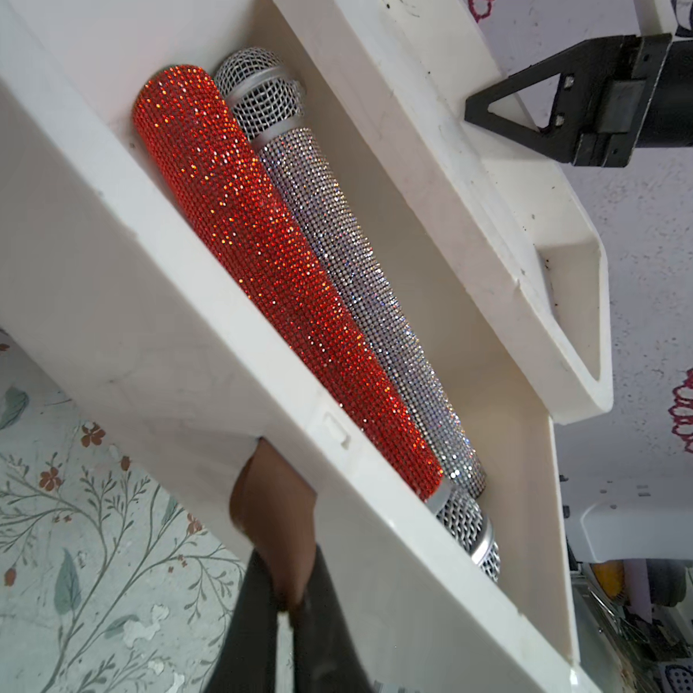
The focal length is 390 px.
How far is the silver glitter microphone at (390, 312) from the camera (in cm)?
17.9
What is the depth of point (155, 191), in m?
0.08
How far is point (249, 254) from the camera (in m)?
0.16
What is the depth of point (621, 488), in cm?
37.0
